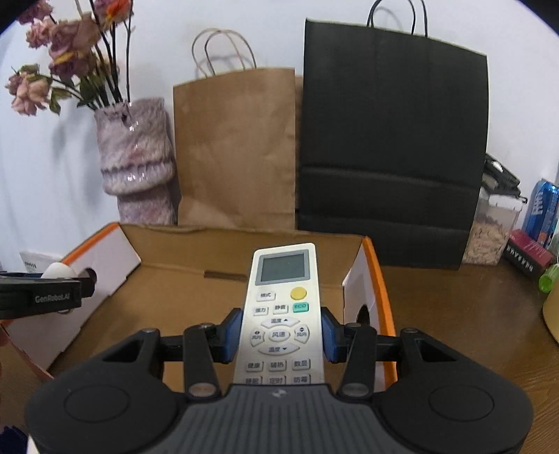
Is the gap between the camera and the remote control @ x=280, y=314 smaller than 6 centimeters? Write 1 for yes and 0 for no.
0

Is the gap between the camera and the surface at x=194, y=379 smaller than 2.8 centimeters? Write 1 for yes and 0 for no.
0

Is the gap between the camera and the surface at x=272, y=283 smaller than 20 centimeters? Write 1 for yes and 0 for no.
1

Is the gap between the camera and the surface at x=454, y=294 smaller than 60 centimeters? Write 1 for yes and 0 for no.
1

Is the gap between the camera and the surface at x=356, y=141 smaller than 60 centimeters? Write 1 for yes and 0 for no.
1

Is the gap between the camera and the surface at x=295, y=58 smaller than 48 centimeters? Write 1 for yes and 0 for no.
1

